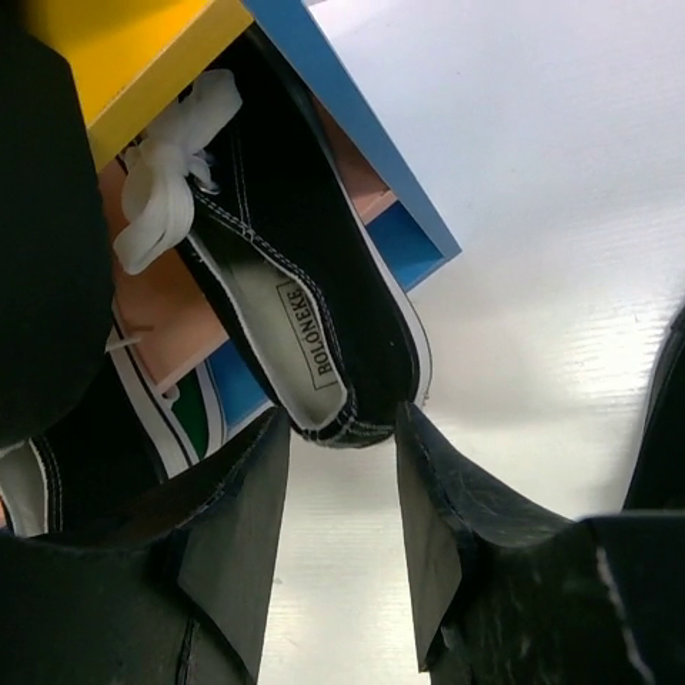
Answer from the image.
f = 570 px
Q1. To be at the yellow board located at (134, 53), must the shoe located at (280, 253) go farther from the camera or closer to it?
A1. Closer

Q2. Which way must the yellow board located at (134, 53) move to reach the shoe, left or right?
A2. Right

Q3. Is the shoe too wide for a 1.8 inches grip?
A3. Yes

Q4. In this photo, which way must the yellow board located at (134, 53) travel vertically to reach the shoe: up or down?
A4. Down

